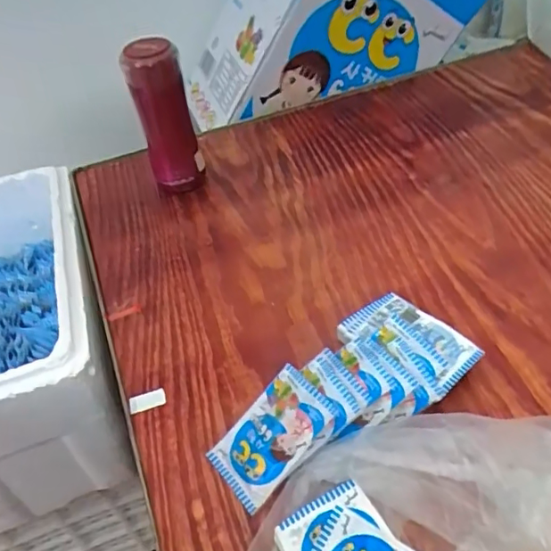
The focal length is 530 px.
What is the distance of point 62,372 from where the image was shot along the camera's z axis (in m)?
0.492

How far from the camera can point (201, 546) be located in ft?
1.300

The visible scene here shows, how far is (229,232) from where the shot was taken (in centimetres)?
65.3

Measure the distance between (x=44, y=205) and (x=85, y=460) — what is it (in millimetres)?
396

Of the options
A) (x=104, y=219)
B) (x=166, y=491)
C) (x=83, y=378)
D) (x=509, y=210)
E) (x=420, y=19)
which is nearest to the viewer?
(x=166, y=491)

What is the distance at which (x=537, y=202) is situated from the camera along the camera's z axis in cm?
62.5

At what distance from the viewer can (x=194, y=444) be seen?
0.453 m

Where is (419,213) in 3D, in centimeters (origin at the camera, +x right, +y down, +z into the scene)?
(17.2, -7.4, 63.2)

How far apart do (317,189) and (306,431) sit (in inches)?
14.78

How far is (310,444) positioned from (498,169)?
1.496ft

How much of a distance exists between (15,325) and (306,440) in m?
0.473

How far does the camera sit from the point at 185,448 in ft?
1.481

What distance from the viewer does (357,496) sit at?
0.387m

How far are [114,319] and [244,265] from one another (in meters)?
0.154

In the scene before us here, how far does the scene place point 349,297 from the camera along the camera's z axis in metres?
0.566

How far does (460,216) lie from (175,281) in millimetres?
341

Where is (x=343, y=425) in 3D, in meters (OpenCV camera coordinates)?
(0.053, 0.117, 0.413)

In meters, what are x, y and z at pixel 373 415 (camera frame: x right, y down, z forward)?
(0.079, 0.112, 0.426)

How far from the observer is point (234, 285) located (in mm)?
568

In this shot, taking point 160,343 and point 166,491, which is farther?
point 160,343

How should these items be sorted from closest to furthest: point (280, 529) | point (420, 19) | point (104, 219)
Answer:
1. point (280, 529)
2. point (104, 219)
3. point (420, 19)

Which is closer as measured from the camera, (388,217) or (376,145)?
(388,217)

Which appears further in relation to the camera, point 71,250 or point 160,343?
point 71,250
